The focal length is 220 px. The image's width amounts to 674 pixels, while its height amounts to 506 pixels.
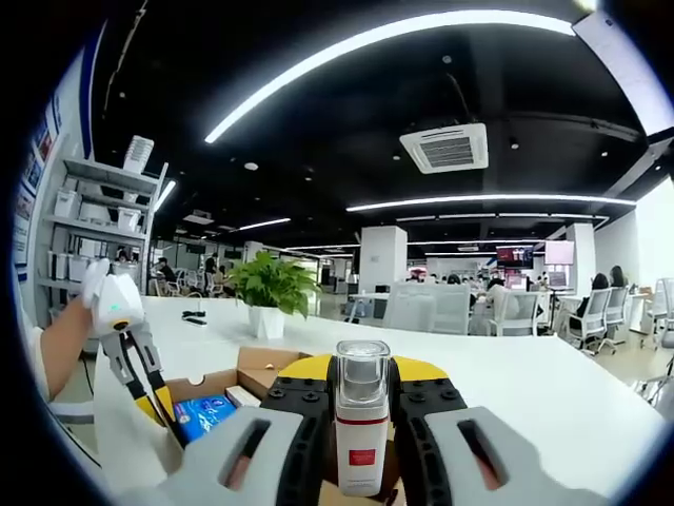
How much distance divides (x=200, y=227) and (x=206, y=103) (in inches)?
158.27

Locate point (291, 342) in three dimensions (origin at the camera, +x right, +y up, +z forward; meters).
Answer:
(-0.240, -0.317, 0.764)

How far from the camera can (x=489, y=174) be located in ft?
9.086

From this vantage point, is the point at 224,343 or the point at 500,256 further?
the point at 500,256

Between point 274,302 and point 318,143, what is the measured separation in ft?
8.053

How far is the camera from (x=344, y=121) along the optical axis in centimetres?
216.5

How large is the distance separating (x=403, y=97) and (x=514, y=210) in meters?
3.760

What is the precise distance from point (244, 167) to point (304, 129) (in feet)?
4.510

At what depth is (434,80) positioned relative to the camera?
1.444 meters

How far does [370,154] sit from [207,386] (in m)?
3.012

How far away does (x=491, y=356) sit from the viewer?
58.3 cm

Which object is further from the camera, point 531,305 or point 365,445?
point 531,305

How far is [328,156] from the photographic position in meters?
2.858

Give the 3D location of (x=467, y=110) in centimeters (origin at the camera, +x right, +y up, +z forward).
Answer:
(115.2, 151.9, 170.9)

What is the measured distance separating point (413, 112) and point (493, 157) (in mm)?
1348

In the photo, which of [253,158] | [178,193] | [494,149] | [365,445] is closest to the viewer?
[365,445]

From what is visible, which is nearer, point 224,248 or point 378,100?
point 378,100

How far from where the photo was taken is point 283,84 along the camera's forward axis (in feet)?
4.653

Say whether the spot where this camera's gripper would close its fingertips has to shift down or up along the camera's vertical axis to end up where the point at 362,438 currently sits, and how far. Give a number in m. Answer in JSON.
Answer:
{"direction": "down", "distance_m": 0.042}

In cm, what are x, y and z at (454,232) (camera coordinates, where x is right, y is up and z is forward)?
(236.2, 59.2, 492.1)

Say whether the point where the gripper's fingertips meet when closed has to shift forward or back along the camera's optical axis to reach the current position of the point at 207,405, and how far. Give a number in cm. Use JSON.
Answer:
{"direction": "forward", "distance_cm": 7.3}

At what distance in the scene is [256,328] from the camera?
765 millimetres

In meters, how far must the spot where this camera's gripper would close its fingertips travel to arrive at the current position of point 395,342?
0.788

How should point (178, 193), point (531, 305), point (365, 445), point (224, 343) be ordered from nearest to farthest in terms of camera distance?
1. point (365, 445)
2. point (224, 343)
3. point (531, 305)
4. point (178, 193)

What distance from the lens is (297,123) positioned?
2193 millimetres

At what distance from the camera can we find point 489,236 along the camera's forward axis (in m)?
4.786

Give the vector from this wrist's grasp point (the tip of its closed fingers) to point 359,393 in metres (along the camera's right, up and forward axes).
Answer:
(-0.009, -0.011, -0.034)
